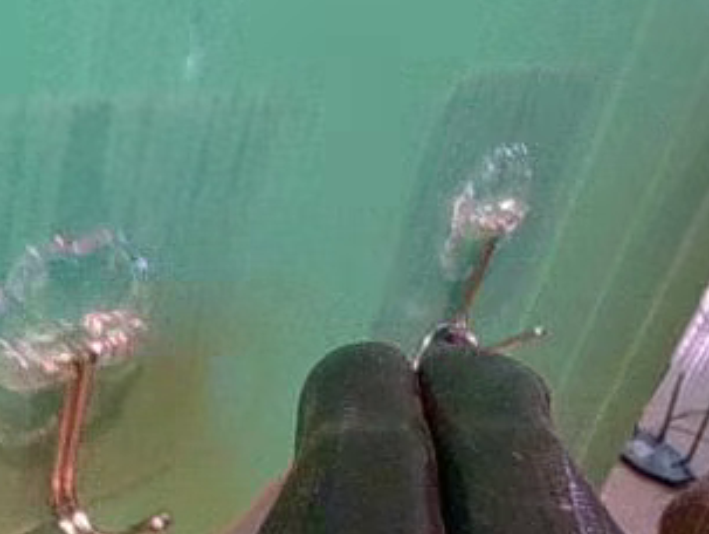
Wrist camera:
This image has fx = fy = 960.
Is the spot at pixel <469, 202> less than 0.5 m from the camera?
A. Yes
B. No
A
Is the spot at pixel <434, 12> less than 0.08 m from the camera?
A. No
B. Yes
A
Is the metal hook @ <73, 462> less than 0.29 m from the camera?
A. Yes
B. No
A
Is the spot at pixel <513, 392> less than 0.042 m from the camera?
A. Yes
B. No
B
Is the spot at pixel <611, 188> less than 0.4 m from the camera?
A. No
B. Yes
B
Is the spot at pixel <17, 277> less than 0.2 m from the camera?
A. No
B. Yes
B
